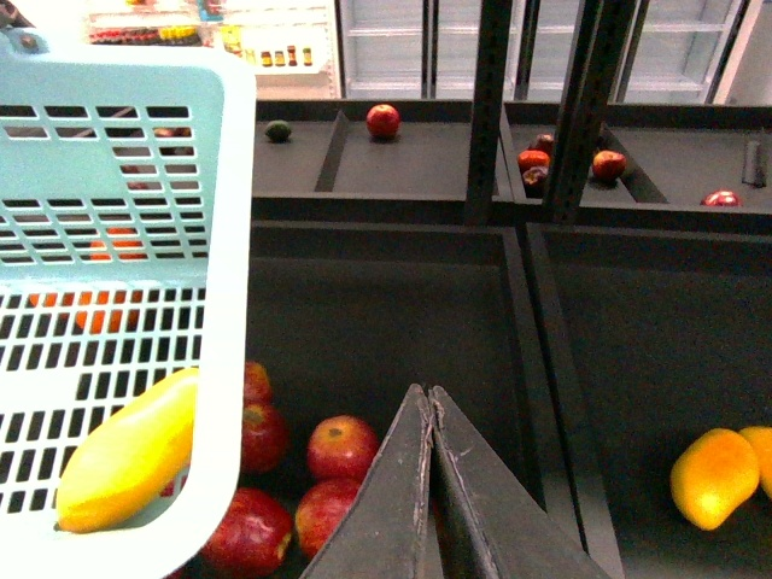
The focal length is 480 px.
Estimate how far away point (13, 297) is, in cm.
40.3
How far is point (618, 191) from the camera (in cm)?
110.2
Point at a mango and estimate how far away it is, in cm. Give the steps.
Location: (127, 452)
Edge pixels: (106, 421), (163, 490)
Apparent size = sqrt((163 - 106)^2 + (490 - 421)^2) = 89 px
True size: about 5.6 cm
Depth = focal length * true size / apparent size = 480 * 5.6 / 89 = 30.2 cm
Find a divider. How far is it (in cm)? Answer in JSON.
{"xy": [549, 399], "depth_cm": 57.4}
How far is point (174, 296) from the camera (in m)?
0.412
